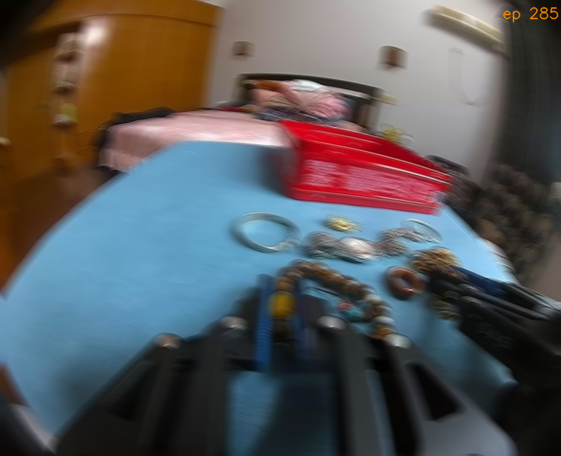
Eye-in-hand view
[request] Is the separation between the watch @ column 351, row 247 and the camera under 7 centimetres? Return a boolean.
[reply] False
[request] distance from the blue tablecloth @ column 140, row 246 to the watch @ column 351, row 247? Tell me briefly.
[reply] Best guess: 16.7 centimetres.
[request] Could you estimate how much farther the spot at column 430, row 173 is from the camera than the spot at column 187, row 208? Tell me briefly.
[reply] By about 3.9 centimetres.
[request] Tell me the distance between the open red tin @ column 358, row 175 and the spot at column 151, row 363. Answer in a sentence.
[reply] I get 24.4 centimetres.
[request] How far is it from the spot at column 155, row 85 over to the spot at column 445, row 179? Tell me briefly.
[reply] Looks like 353.8 centimetres.
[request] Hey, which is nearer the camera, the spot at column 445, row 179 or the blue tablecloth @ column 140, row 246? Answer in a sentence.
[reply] I'd say the blue tablecloth @ column 140, row 246.
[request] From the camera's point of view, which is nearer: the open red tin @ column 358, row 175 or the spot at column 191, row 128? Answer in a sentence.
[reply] The open red tin @ column 358, row 175 is in front.
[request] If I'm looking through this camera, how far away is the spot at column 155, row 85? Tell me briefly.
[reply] Maybe 222.6 centimetres.
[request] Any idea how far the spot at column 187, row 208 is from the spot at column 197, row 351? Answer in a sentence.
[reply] I'd say 16.3 centimetres.
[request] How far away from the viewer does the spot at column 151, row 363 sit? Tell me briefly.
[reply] 4.8 centimetres from the camera.
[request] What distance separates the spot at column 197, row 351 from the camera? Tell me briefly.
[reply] Roughly 6.0 centimetres.
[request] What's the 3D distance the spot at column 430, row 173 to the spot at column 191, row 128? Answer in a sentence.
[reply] The distance is about 98.4 centimetres.
